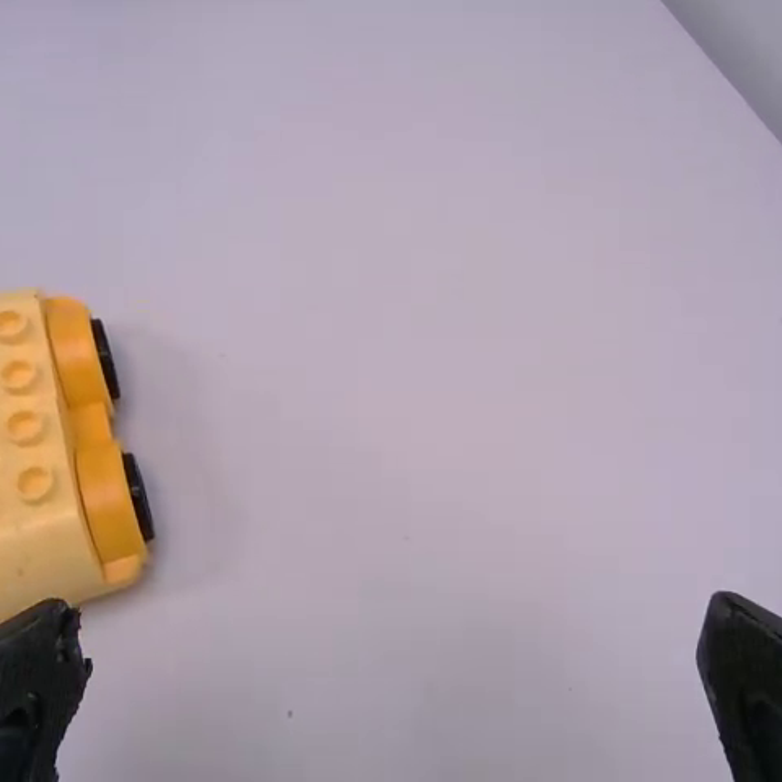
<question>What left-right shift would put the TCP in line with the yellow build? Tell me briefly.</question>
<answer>Probably 8.8 centimeters to the left.</answer>
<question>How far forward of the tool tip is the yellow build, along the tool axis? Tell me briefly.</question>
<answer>Approximately 5.5 centimeters.</answer>
